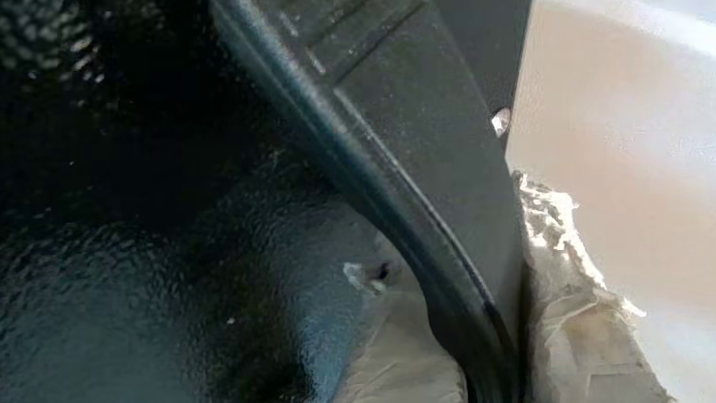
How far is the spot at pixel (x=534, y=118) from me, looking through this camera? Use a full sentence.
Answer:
The range from the camera to the spot at pixel (x=534, y=118) is 46.3 centimetres.
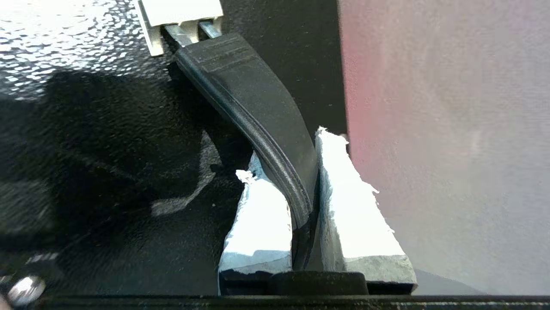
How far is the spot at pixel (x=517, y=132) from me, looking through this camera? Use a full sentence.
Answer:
The range from the camera to the spot at pixel (x=517, y=132) is 22.7 centimetres.
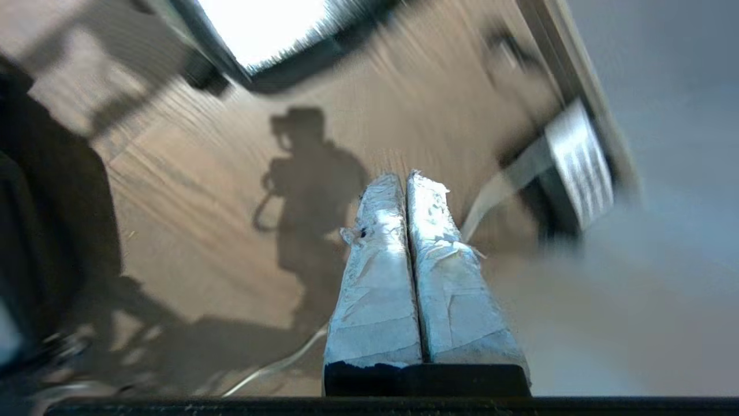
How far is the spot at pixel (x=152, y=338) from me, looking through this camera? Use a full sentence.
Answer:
The range from the camera to the spot at pixel (x=152, y=338) is 61.6 centimetres.
